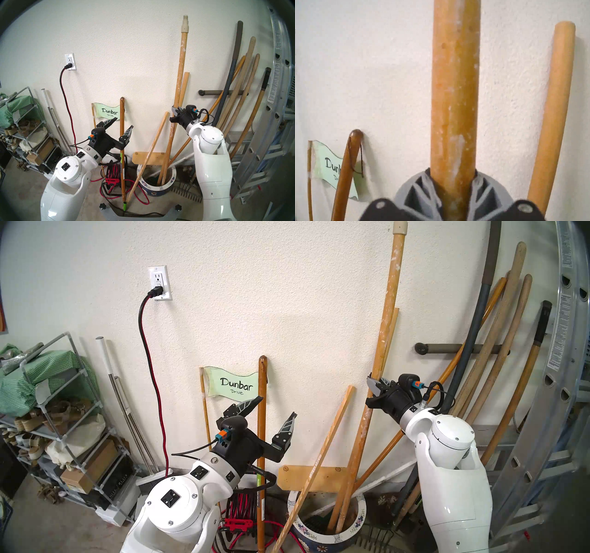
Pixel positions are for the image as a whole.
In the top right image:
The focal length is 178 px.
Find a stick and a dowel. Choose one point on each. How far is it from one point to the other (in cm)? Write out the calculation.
Stick: at (456, 69), depth ≈ 8.4 cm
Dowel: at (555, 108), depth ≈ 23.0 cm
Gap across the image ≈ 13.7 cm
Depth gap = 23.0 - 8.4 = 14.6 cm
Straight-line distance = √(gap across the image² + depth gap²) = √(13.7² + 14.6²) = 20.0 cm
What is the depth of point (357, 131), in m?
0.423
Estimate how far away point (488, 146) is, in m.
0.328
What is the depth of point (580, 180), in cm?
27.8
